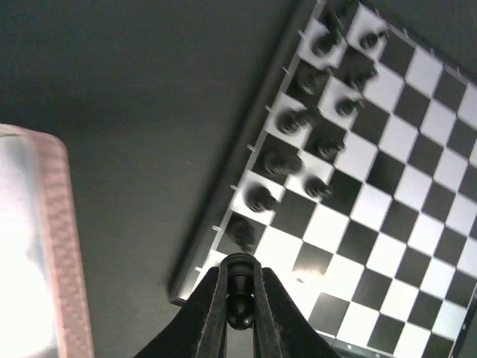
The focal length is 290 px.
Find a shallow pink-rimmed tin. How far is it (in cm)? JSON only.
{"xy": [48, 167], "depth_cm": 18.8}
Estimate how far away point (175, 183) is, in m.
0.216
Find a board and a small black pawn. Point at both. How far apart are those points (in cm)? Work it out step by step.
Board: at (373, 261), depth ≈ 24.5 cm
Small black pawn: at (261, 201), depth ≈ 20.8 cm
Offset in the image plane ≈ 11.2 cm
Depth offset = 24.5 − 20.8 = 3.7 cm
Distance = √(offset in the image plane² + depth offset²) = √(11.2² + 3.7²) = 11.8 cm
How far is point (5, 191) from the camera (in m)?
0.188
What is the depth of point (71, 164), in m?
0.197
